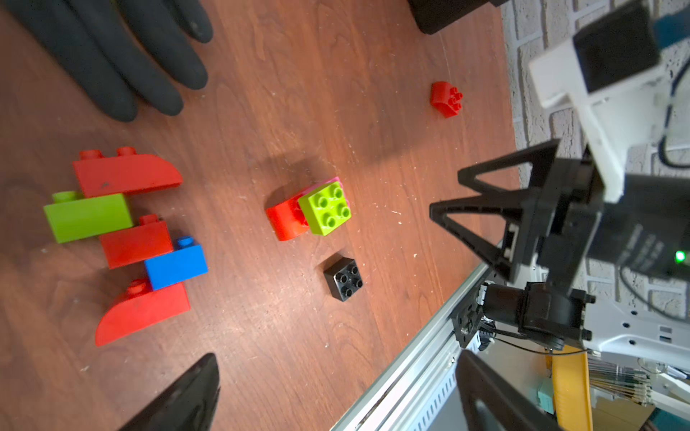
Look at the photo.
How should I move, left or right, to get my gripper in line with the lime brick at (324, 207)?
left
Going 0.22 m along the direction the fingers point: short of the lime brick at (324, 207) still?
no
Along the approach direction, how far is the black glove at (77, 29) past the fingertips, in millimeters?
105 mm
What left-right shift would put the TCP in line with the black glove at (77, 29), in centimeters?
14.7 cm left
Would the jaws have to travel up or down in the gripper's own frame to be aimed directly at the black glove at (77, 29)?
up
